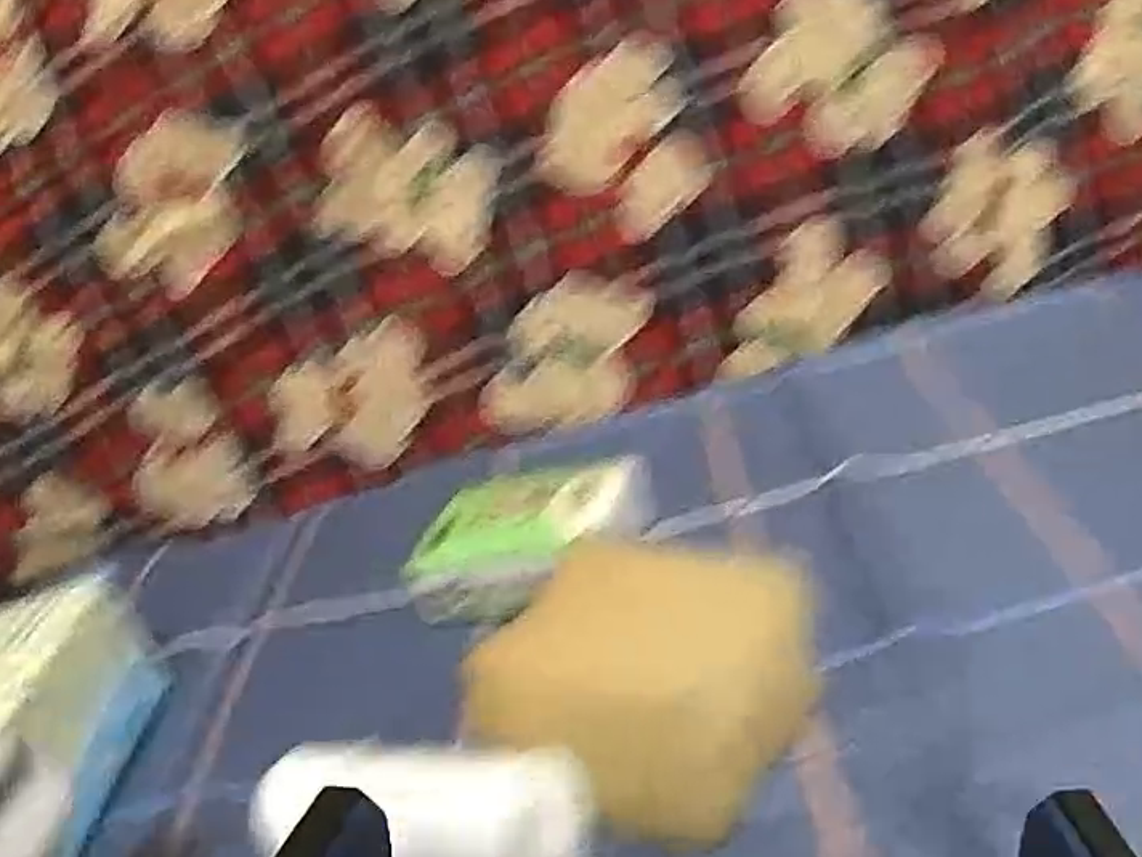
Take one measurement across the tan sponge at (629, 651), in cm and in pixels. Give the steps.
True size ≈ 6.8 cm
Edge pixels: (539, 594), (785, 749)
Size in pixels = sqrt((785 - 539)^2 + (749 - 594)^2) = 291 px
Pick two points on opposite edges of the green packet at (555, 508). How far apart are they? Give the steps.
True size ≈ 8.7 cm
Edge pixels: (413, 599), (636, 457)
Size in pixels = sqrt((636 - 413)^2 + (599 - 457)^2) = 264 px
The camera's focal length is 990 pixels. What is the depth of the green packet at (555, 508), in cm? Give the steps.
Depth = focal length * true size / size in pixels = 990 * 8.7 / 264 = 32.6 cm
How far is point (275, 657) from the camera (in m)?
0.325
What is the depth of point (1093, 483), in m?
0.294
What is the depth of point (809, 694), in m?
0.239
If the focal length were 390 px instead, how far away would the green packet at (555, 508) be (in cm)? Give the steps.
Depth = focal length * true size / size in pixels = 390 * 8.7 / 264 = 12.9 cm
